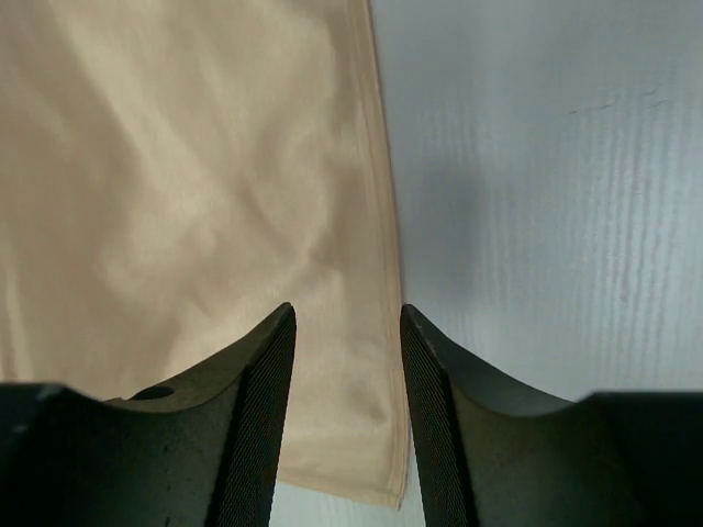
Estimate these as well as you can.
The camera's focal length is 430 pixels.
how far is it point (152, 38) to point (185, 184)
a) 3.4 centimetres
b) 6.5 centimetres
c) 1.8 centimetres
b)
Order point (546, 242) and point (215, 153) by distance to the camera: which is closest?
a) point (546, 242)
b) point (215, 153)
a)
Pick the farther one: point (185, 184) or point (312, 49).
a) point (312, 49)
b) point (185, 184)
b)
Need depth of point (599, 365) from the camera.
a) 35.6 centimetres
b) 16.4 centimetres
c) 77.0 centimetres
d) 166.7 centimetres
b)
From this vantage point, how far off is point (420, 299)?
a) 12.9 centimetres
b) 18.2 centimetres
b)
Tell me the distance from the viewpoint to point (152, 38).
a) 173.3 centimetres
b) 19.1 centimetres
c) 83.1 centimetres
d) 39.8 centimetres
b)
